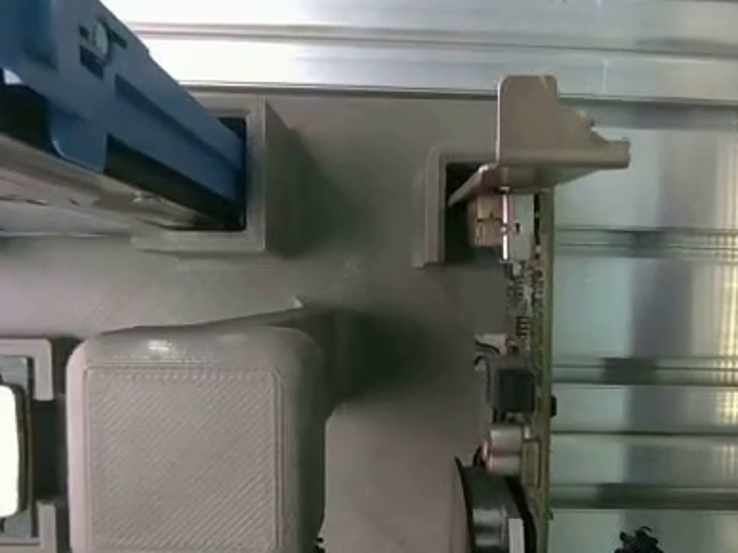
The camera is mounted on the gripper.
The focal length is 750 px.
> What's the distance to pixel (4, 489) from the camera position?
A: 4.8 inches
B: 2.7 inches
C: 1.6 inches
D: 8.5 inches
D
> What's the distance to pixel (283, 222) from the camera position?
A: 16.7 inches
B: 4.0 inches
C: 34.0 inches
D: 8.2 inches
D
> What's the distance to pixel (431, 281) from the camera position?
A: 4.2 inches
B: 8.9 inches
B
